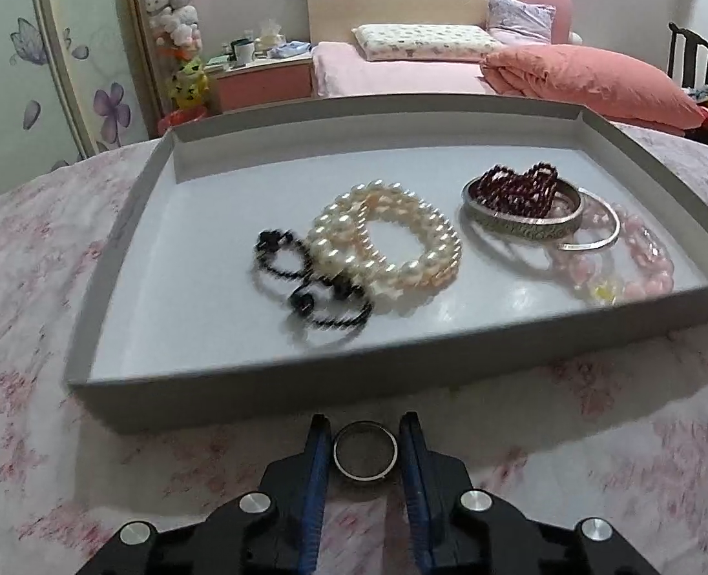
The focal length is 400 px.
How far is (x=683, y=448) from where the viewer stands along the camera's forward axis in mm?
107

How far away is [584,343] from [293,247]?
134 mm

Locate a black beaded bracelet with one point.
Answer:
(308,285)

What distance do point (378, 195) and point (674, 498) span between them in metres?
0.196

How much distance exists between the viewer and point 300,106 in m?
0.255

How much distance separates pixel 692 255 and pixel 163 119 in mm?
2077

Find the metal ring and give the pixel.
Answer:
[365,452]

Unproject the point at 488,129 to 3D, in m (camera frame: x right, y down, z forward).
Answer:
(0.100, -0.122, 0.275)

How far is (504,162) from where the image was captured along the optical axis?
0.828ft

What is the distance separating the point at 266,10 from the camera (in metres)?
1.661

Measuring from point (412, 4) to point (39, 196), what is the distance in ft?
6.721

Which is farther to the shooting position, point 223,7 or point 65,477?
point 223,7

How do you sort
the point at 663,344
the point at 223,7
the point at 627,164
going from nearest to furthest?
the point at 663,344 → the point at 627,164 → the point at 223,7

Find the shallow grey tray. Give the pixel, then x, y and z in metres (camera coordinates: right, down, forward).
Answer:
(212, 389), at (-0.042, 0.029, 0.110)

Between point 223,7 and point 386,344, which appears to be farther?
point 223,7

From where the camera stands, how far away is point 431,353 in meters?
0.114

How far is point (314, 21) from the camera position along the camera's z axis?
1.693 m

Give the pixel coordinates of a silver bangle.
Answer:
[522,224]

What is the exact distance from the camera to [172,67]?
5.450 ft

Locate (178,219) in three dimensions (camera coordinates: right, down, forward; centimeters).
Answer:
(-10.3, -4.2, 21.8)

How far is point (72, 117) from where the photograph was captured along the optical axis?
42.86 inches
